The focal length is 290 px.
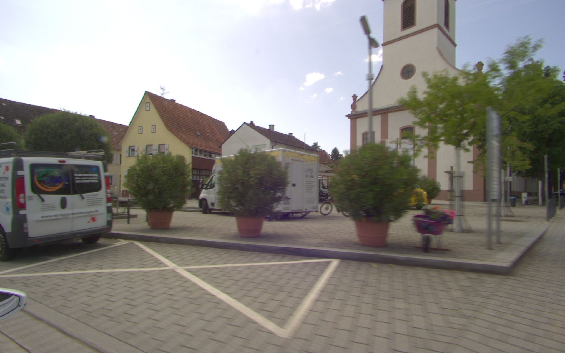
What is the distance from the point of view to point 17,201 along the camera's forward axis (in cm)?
525

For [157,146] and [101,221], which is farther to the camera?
[157,146]

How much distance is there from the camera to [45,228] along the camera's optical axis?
5.58m

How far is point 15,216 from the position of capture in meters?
5.14

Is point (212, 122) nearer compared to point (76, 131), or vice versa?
point (76, 131)

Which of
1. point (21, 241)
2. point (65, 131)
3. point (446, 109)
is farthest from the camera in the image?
point (65, 131)

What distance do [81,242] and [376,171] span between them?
705cm

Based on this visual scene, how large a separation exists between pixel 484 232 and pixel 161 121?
3440cm

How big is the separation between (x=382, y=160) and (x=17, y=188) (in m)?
6.75

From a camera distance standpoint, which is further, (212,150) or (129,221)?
(212,150)

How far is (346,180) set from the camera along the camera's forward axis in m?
5.71

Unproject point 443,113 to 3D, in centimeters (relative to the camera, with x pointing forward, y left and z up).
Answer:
(839, -468, 191)

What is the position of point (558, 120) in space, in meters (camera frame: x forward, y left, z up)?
(22.63, -21.59, 4.65)

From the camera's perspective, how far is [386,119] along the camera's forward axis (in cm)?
3802

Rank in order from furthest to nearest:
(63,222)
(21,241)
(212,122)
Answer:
(212,122) > (63,222) > (21,241)

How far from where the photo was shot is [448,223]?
5.22m

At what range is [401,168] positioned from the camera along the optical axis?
5963mm

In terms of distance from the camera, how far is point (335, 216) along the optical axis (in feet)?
48.4

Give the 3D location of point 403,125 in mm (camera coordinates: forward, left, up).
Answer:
(36463, -15190, 6874)

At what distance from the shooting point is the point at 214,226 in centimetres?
921

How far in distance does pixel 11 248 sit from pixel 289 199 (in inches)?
323

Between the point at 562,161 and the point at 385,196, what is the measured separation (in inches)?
1130

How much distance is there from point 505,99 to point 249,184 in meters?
7.15
